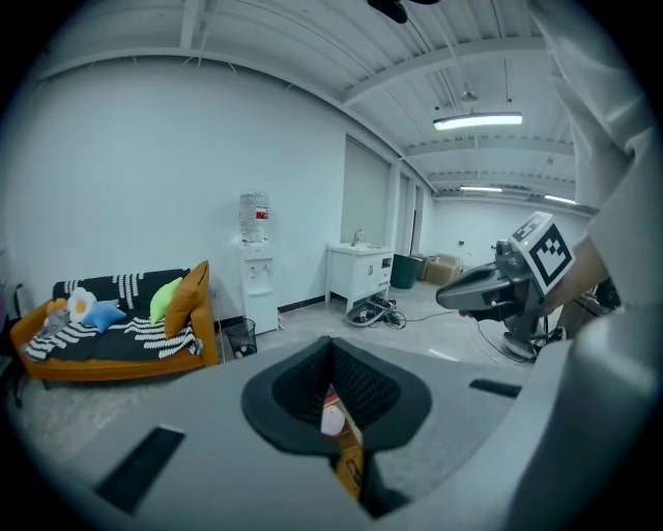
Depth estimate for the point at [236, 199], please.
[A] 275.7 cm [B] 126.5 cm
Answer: [B] 126.5 cm
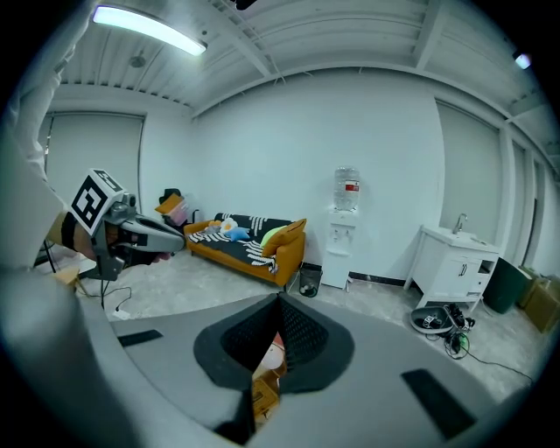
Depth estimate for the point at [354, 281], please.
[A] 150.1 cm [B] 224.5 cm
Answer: [A] 150.1 cm
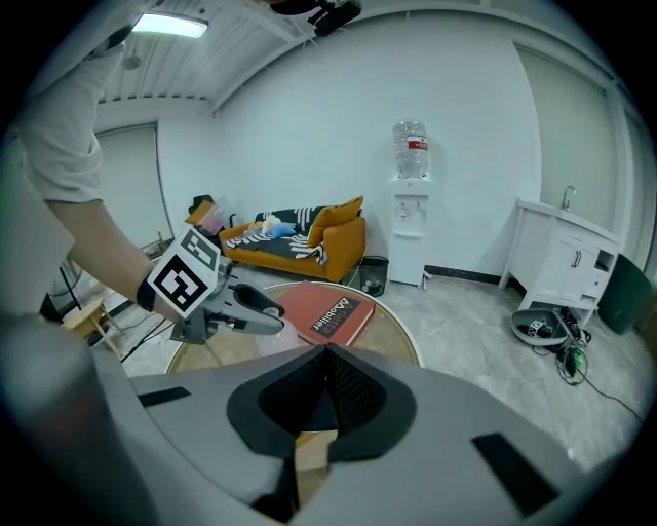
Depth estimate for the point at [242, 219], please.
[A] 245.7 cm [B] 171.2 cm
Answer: [A] 245.7 cm
